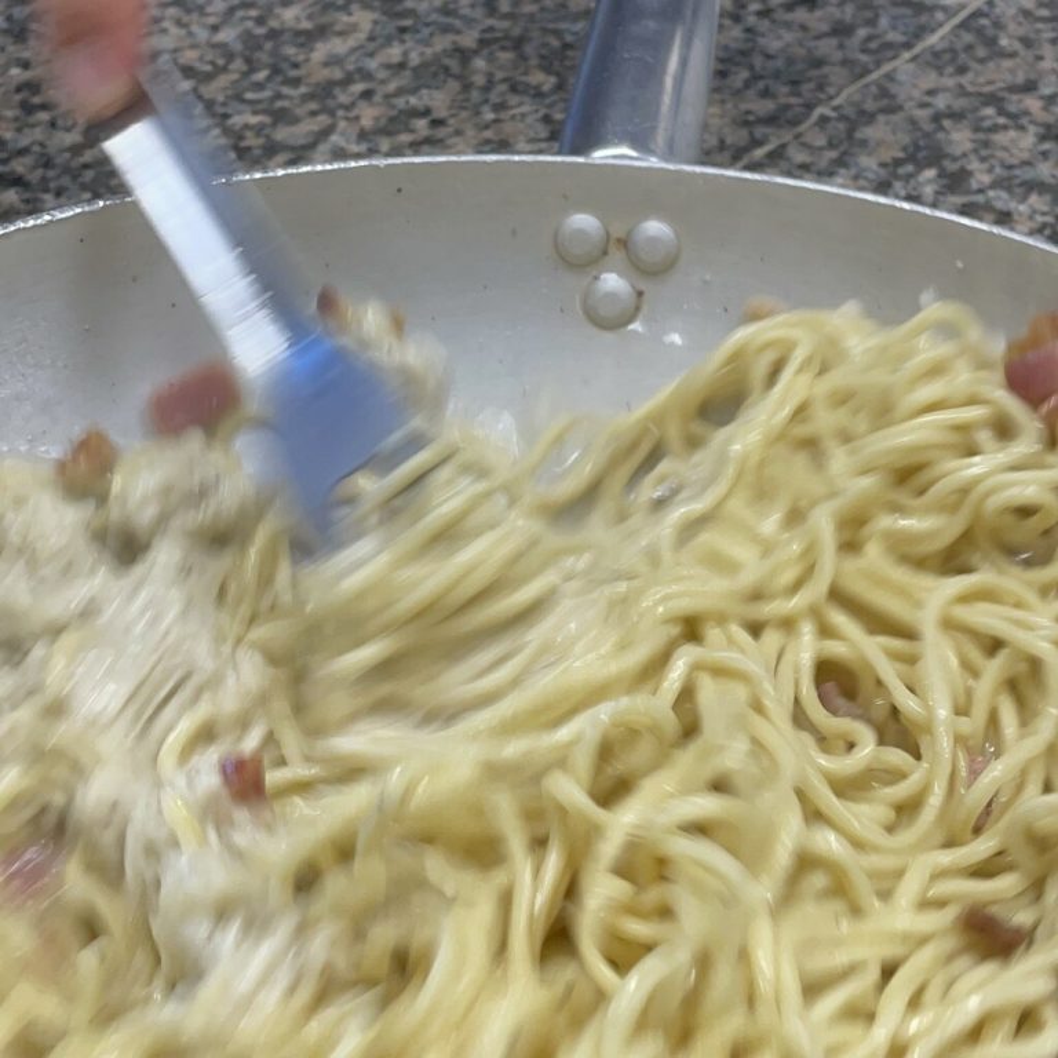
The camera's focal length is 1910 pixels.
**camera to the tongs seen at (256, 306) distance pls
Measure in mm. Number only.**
616

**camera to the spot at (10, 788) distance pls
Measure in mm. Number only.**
578

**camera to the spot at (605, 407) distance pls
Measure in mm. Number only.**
724

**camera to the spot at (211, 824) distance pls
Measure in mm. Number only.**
576

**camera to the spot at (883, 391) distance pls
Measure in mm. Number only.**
684

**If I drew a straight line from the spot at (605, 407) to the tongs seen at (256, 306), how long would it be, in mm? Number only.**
161

